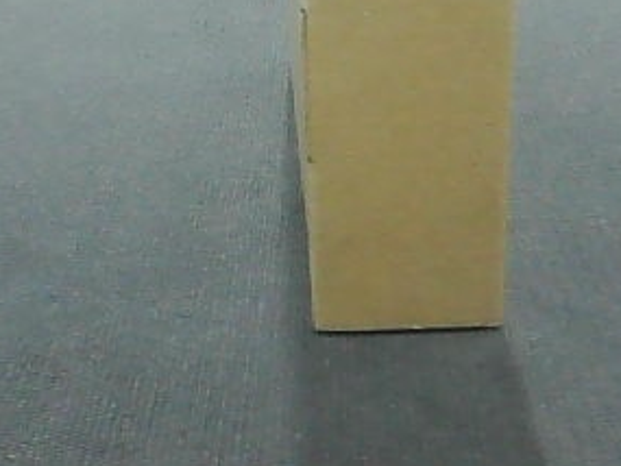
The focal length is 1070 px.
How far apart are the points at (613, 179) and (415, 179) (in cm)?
14.5
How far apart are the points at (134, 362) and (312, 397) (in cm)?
5.4
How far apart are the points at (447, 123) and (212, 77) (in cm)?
25.3
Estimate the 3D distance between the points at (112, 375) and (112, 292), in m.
0.045
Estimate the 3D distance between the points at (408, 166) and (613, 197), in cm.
13.5
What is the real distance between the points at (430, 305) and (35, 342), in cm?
11.7
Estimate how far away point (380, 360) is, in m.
0.306
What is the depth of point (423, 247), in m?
0.296
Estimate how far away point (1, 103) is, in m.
0.491
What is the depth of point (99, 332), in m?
0.323
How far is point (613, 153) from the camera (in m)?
0.425
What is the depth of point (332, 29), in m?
0.274
